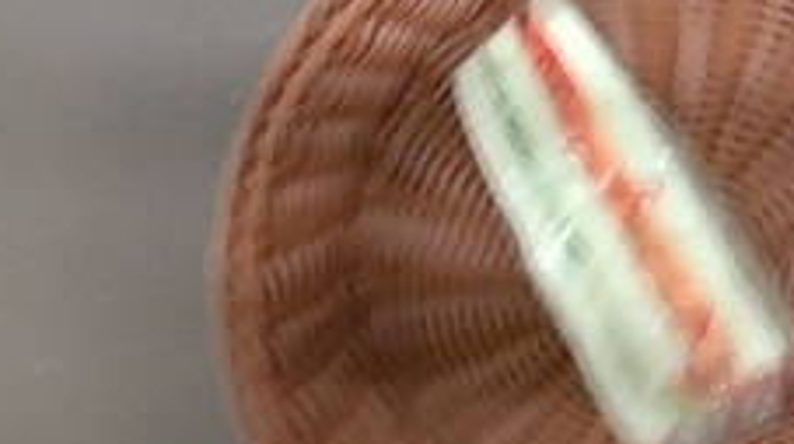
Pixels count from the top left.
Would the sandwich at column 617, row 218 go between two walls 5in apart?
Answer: yes
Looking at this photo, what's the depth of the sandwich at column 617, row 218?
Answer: 38cm
